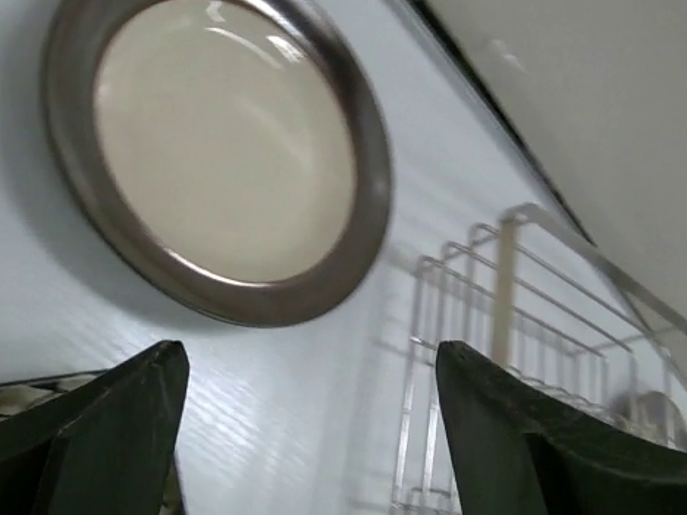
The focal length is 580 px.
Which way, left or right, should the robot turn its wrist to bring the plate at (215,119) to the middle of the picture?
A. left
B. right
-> A. left
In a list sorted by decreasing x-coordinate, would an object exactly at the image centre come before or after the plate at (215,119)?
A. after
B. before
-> B. before
